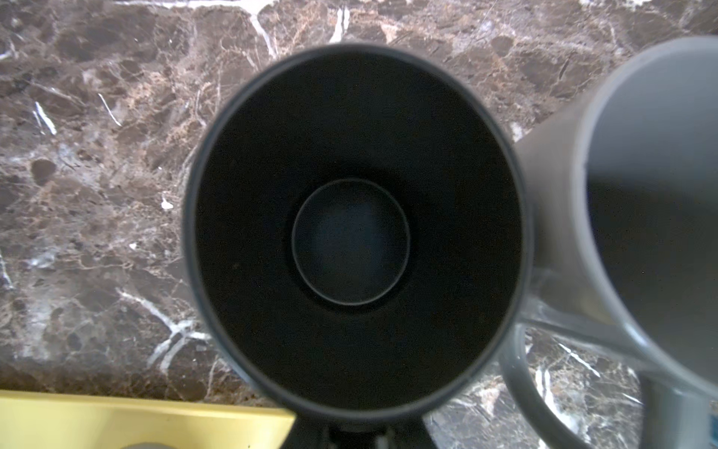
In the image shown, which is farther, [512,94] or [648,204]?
[512,94]

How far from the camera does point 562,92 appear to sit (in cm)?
18.5

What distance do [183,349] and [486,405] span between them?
0.620 feet

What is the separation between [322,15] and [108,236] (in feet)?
0.675

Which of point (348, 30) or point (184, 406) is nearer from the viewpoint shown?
point (184, 406)

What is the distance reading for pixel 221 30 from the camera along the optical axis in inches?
7.23

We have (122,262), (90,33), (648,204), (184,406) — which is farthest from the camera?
(90,33)

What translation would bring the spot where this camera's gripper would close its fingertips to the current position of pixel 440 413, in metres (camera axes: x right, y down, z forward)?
(0.051, 0.059, 0.059)

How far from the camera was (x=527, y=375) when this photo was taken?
119 millimetres

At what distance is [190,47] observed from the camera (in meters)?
0.181

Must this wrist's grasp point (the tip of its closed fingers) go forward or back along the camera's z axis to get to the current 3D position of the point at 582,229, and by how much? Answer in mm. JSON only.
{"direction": "back", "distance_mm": 40}

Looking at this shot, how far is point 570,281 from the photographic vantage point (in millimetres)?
60

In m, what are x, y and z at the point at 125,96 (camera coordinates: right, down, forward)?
(-0.163, -0.082, 0.175)

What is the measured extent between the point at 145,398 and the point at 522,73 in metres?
0.323

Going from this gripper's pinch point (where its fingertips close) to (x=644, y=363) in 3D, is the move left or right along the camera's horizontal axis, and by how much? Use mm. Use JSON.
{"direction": "right", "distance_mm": 66}

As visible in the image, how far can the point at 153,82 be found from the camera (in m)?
0.177

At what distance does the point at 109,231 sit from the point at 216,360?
0.344 ft

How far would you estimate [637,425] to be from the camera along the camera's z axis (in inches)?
6.11

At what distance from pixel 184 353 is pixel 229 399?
3.8 cm

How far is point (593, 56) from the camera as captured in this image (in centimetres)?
19.0

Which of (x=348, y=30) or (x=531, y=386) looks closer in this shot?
(x=531, y=386)

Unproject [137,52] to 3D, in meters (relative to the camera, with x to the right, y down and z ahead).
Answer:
(-0.159, -0.114, 0.180)

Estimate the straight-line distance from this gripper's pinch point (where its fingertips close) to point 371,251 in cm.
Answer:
5.7

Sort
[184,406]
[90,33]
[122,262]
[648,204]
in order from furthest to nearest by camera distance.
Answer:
1. [90,33]
2. [122,262]
3. [184,406]
4. [648,204]

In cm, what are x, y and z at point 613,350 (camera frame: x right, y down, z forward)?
(6.3, 3.0, 6.2)

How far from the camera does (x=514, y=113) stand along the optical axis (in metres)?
0.181

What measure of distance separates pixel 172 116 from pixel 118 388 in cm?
16.5
